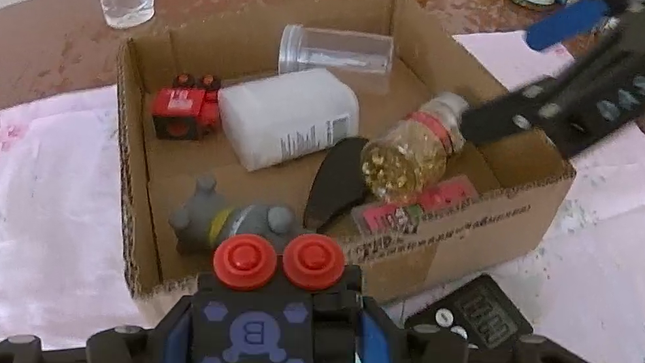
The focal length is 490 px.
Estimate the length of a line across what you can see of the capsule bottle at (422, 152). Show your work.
True size ~ 4.5 cm
Endpoints: (400, 120), (441, 179)
Size in pixels = sqrt((441 - 400)**2 + (179 - 120)**2) = 72 px
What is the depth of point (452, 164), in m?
0.34
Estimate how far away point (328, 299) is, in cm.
13.7
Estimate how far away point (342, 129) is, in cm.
32.9
